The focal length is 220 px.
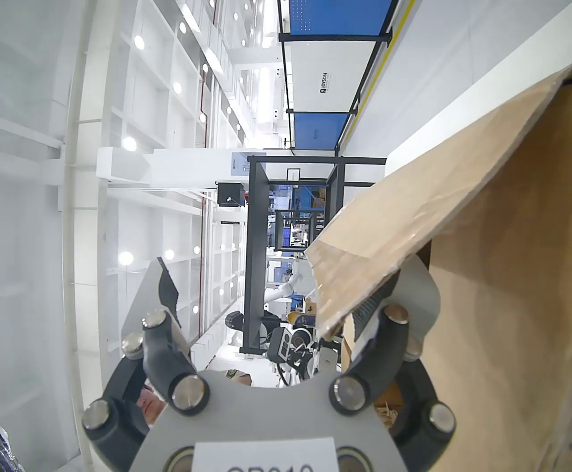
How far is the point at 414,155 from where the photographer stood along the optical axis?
0.482 m

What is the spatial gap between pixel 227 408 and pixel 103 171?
4.071 m

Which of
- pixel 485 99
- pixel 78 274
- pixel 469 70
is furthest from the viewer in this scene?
pixel 78 274

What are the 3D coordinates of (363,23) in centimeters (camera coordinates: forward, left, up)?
(195.9, -80.1, 207.5)

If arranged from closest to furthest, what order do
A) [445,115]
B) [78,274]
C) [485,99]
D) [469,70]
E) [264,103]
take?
[485,99] < [445,115] < [469,70] < [78,274] < [264,103]

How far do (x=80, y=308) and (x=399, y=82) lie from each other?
5.294 metres

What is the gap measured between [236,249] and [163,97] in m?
3.967

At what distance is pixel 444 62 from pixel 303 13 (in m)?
1.445

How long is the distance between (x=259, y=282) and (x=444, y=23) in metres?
1.975

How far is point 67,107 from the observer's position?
269.5 centimetres

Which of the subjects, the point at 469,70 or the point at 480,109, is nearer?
the point at 480,109

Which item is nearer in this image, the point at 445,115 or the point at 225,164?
the point at 445,115

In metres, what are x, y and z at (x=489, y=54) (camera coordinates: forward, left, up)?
(0.921, -1.013, 0.880)

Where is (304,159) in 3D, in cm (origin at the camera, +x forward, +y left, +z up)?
(77.8, -7.9, 26.7)

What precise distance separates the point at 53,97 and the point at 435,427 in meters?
4.274

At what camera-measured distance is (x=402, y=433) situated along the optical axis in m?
0.063

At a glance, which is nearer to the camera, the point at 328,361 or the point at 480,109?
the point at 480,109

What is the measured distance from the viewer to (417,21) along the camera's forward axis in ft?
5.151

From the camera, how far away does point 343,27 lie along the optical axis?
201.9 centimetres

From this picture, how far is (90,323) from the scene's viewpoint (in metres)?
3.391

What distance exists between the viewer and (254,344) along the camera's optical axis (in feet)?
2.876

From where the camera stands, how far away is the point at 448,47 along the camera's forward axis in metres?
1.229

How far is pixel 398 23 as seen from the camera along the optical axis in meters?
1.879
